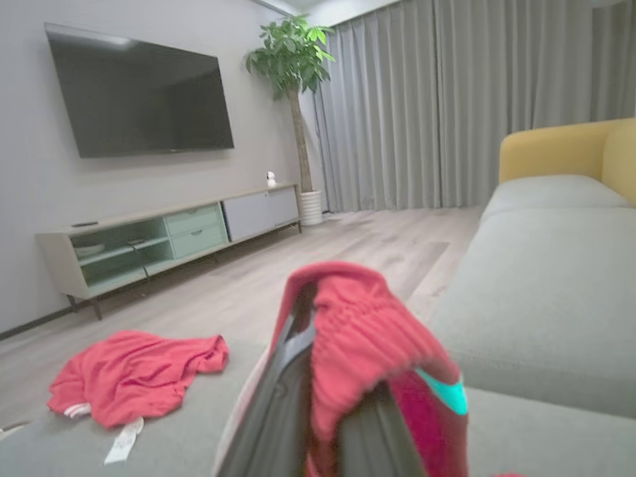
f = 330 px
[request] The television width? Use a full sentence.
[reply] The television is roughly 75 cm across.
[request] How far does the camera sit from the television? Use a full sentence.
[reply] Relative to the camera, the television sits at a depth of 215 cm.
